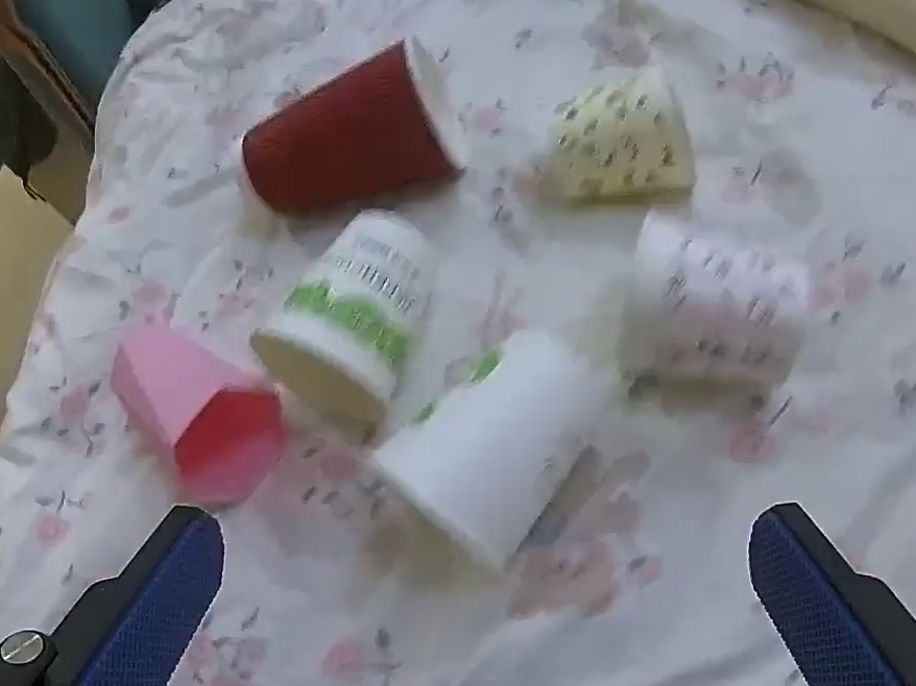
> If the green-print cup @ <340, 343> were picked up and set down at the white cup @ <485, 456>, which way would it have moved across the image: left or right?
Right.
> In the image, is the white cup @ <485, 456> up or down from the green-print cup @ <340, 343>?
Down.
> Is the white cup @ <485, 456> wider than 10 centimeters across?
No.
